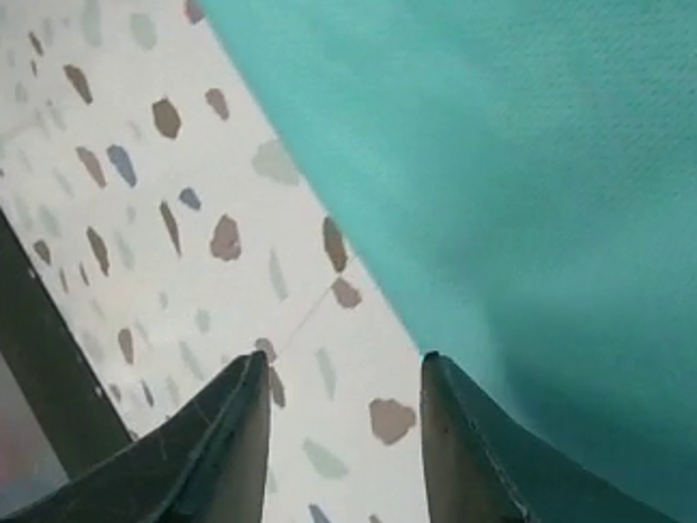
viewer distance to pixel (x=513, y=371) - 160 mm
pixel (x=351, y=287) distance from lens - 203 mm
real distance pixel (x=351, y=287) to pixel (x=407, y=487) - 55 mm
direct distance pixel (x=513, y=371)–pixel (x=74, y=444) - 336 mm
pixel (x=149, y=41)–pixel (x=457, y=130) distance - 121 mm
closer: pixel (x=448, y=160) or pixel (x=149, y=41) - Pixel (x=448, y=160)
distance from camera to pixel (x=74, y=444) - 438 mm
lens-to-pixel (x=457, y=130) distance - 149 mm
